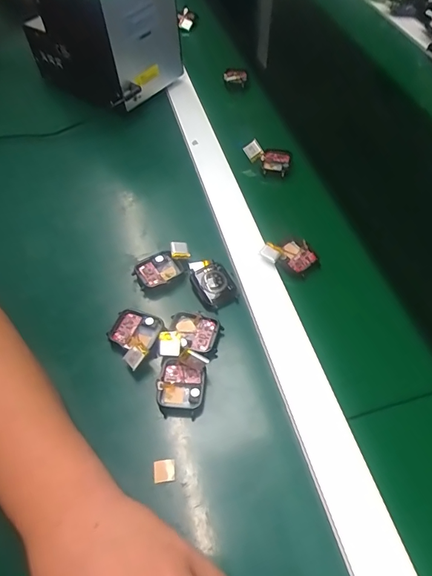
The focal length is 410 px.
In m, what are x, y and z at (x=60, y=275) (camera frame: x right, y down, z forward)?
(-0.156, -0.012, 0.411)

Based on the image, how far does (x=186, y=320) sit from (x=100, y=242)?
0.471 feet

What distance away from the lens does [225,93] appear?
0.618 m

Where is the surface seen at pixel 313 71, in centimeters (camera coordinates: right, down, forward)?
(26.5, -58.9, 110.6)

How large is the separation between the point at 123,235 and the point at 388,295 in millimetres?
386

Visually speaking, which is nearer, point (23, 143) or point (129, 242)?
point (129, 242)

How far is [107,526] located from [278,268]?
0.265 m

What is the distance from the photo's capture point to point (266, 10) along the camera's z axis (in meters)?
1.278

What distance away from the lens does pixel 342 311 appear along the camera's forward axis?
59.5cm

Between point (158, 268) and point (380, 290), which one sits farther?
point (380, 290)

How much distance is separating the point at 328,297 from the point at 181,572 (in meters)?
0.433

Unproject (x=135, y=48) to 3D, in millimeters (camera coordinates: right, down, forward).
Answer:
(-99, -293, 499)

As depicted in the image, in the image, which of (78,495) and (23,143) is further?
(23,143)

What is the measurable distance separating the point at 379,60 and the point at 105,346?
784 mm

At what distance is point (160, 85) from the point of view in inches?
22.31

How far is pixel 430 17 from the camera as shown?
27.32 inches

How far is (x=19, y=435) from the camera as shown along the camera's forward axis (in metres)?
0.262

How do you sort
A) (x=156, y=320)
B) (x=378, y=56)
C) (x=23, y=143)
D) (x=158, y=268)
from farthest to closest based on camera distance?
(x=378, y=56) → (x=23, y=143) → (x=158, y=268) → (x=156, y=320)

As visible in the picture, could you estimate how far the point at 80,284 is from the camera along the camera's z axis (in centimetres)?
40.5

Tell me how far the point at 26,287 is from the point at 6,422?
169 mm

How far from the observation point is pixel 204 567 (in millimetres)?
229

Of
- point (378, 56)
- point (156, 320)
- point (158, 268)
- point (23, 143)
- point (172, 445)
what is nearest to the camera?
point (172, 445)

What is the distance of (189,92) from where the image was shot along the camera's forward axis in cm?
57.9
